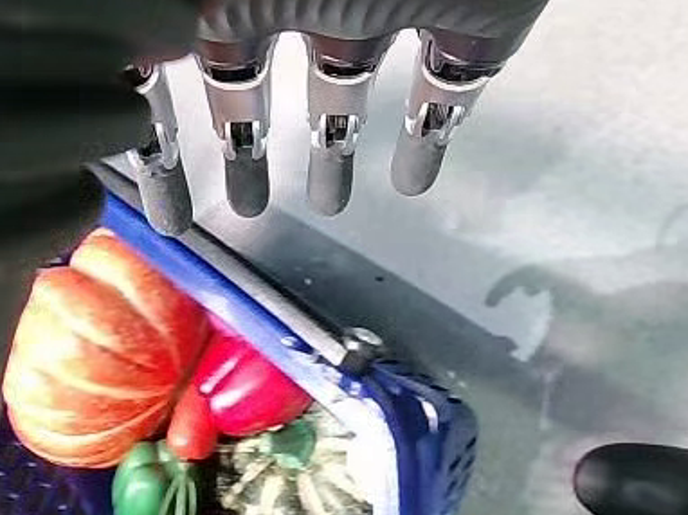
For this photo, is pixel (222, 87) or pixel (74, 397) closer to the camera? pixel (222, 87)
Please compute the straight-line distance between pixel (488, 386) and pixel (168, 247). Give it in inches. 16.1 inches
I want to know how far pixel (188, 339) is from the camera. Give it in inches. 18.6 inches
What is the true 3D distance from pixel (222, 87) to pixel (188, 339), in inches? 14.2 inches
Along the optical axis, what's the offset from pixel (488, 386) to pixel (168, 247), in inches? -11.6 inches
